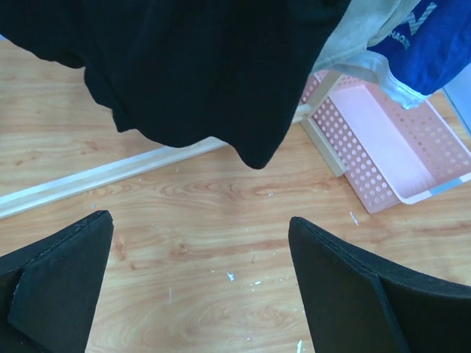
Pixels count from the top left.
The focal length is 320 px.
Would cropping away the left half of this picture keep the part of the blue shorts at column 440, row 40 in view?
Yes

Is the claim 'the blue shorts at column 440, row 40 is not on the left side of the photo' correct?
Yes

